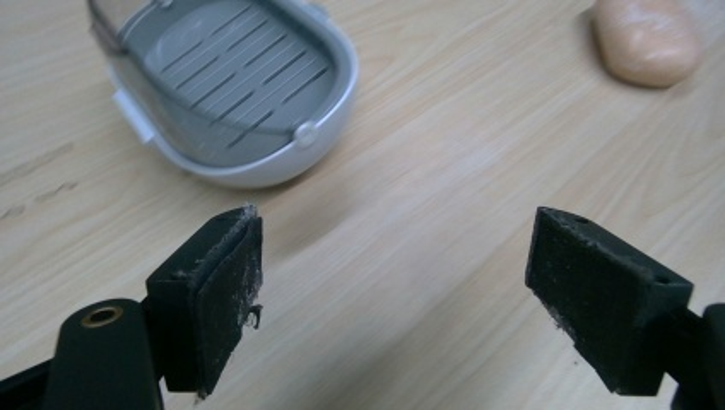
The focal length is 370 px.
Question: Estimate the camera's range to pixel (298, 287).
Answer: around 158 mm

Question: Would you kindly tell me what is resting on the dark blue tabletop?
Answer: The tabletop is pale wood, not dark blue.

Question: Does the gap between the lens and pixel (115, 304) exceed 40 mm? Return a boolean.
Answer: true

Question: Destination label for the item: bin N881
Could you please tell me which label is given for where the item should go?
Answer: Bin N881

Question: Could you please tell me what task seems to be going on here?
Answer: Possibly placing an object in a container

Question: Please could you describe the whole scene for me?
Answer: Two worn black gripper jaws are held open above a pale wood-grain surface. At the upper left is a grey, rounded container with a slotted base and what looks like a clear lid. A smooth, pinkish-tan, rounded object sits at the upper right.

